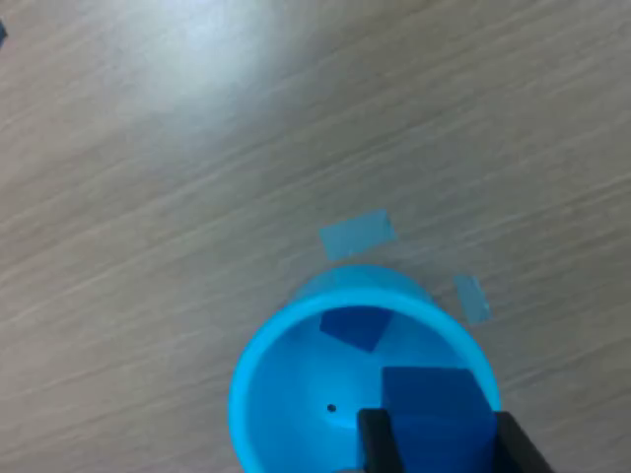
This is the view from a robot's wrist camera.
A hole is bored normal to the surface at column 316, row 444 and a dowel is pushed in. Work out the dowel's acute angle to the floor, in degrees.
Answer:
3
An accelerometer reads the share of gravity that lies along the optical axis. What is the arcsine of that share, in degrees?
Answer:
78
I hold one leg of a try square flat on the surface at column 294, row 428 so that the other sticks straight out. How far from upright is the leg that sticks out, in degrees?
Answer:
83
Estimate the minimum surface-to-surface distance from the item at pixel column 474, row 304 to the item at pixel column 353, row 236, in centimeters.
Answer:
3.4
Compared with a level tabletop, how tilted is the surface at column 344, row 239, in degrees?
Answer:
0
